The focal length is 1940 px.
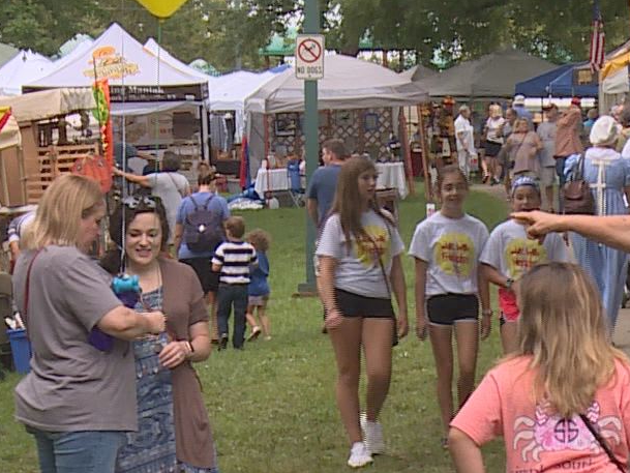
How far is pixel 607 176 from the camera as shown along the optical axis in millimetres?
15701

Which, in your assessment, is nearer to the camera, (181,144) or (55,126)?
(55,126)

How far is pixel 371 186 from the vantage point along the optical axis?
35.5 ft

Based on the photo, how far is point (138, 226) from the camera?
7475 mm

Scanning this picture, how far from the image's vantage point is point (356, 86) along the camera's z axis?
35.6 meters

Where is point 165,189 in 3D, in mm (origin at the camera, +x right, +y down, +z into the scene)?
(-1681, -518, 21990)

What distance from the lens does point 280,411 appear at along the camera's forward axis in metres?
14.0

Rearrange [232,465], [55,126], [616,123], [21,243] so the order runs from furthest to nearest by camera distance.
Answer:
[55,126]
[616,123]
[232,465]
[21,243]

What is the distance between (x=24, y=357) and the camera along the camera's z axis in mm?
16920

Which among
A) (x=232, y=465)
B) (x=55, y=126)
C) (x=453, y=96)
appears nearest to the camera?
(x=232, y=465)

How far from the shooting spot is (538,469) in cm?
491

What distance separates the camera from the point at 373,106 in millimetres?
38737

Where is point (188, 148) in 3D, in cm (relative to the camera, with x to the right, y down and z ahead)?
(-284, -197, 4419)

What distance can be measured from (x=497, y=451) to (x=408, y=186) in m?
33.5

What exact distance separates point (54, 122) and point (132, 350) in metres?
19.3

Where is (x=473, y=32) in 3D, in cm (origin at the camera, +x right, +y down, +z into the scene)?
(380, -488, 4672)

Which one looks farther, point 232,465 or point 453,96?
point 453,96

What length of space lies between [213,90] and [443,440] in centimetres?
3351

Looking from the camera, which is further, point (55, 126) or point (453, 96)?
point (453, 96)

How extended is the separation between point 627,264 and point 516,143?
841 inches

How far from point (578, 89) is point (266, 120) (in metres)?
7.02

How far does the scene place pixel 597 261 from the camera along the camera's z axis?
13478 mm

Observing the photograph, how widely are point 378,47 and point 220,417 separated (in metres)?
35.2
